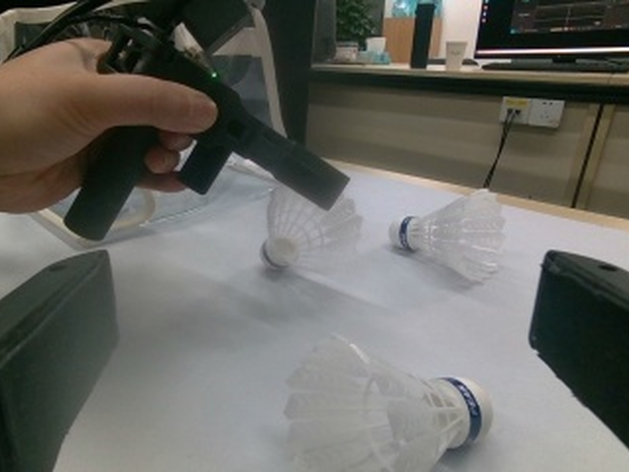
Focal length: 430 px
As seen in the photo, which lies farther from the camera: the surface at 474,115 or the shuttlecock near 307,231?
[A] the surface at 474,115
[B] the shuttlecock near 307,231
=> [A] the surface at 474,115
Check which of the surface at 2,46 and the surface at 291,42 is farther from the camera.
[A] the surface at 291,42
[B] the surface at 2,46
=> [A] the surface at 291,42
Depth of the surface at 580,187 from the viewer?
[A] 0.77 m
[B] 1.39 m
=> [B] 1.39 m
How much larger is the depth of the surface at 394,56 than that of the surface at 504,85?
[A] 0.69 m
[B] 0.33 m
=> [A] 0.69 m
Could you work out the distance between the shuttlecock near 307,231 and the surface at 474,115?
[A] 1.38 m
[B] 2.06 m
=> [A] 1.38 m
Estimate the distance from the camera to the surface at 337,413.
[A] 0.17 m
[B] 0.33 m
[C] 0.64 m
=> [A] 0.17 m
